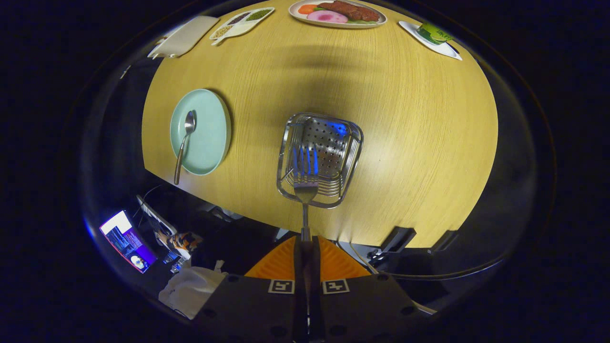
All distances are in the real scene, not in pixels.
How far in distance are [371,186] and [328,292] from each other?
0.721 ft

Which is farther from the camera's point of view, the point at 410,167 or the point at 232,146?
the point at 232,146

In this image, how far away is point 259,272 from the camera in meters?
0.077

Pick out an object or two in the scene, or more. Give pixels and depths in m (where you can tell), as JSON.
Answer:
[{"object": "metal fork", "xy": [305, 183]}, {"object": "lit screen", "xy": [126, 241]}, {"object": "pale green plate", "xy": [209, 138], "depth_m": 0.267}, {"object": "metal spoon", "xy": [183, 143], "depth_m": 0.271}, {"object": "green packet", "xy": [432, 37]}, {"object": "wire cutlery holder", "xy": [350, 136]}]

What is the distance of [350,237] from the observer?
29.9 centimetres

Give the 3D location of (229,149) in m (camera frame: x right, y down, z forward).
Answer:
(-0.157, -0.064, 0.277)

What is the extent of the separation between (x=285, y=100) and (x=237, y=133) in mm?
113

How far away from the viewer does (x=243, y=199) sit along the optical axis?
0.316m

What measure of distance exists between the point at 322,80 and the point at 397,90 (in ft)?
0.391

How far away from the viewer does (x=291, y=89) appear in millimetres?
211

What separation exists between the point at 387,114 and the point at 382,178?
120mm

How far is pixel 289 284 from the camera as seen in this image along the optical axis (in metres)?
0.062

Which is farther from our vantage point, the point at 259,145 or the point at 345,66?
the point at 259,145

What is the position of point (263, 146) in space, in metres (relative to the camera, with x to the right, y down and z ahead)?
(-0.080, -0.064, 0.260)

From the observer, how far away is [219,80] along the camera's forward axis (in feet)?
0.714

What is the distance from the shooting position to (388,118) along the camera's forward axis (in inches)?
7.86

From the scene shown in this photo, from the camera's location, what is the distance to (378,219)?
270 millimetres

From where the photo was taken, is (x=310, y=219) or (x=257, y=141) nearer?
(x=257, y=141)
